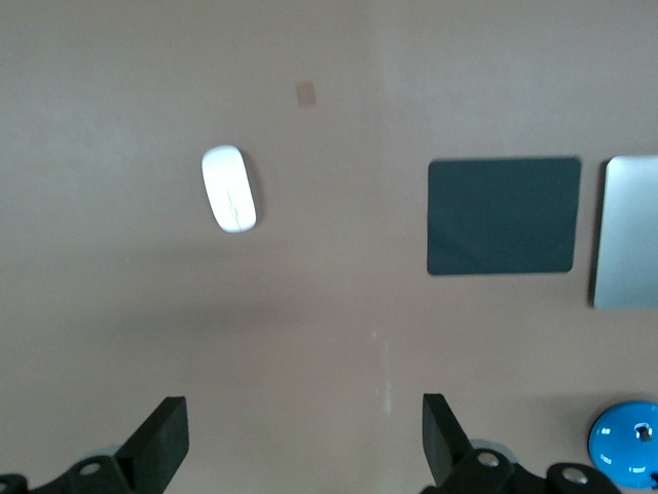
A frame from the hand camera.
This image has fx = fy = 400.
[request] How much space is there between your fingertips and the white mouse at (222, 164)?
[reply] 43.6 centimeters
